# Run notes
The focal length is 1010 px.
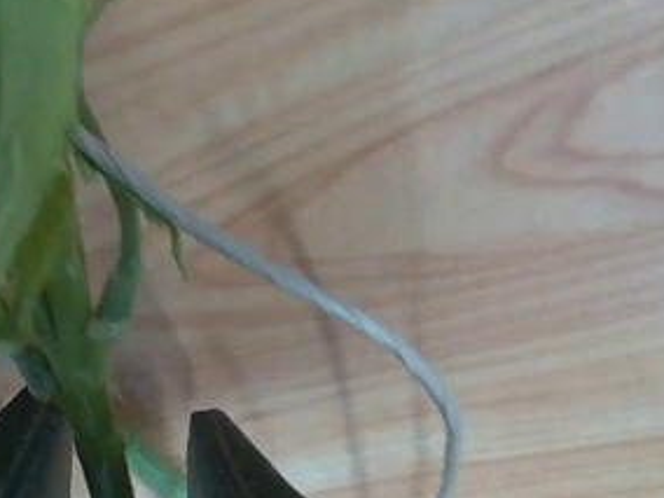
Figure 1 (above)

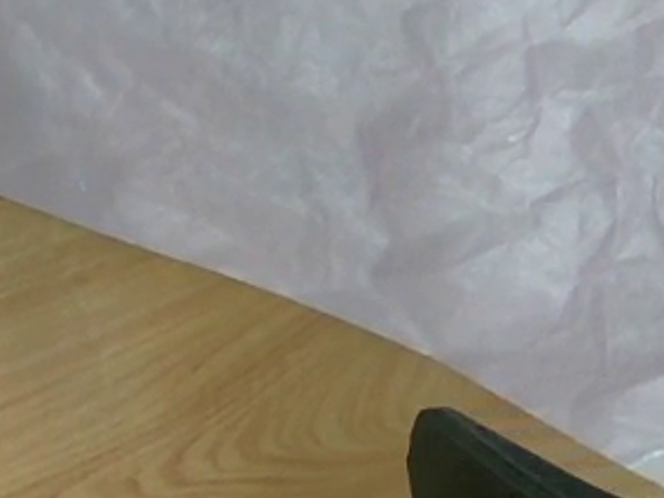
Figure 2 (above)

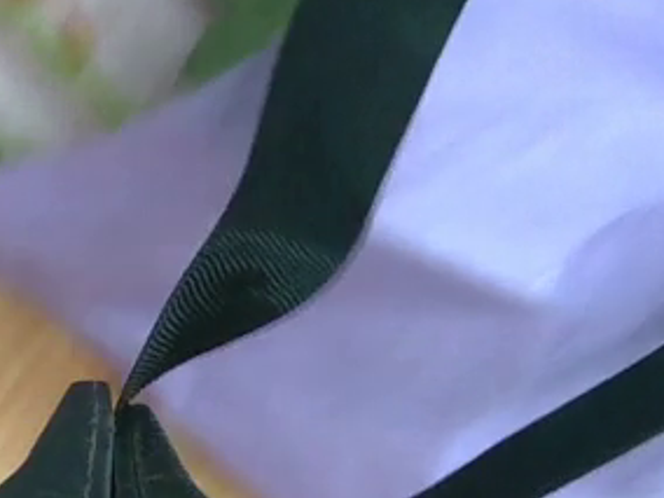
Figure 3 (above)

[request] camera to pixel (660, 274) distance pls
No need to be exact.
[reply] 262 mm
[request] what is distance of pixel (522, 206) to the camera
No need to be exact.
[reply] 243 mm
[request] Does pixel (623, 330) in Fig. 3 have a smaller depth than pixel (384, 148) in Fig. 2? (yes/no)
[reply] no
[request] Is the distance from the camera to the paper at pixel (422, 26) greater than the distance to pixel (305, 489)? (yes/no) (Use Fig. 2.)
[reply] no
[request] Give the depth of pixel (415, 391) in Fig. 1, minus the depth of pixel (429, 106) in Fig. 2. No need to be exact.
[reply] -64 mm
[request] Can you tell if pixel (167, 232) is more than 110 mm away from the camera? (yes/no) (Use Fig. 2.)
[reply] yes
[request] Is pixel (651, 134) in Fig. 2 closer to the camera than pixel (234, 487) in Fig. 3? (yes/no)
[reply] yes
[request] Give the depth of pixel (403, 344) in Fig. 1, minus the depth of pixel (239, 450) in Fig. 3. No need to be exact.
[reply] -114 mm
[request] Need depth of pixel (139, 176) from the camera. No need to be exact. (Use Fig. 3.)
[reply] 262 mm
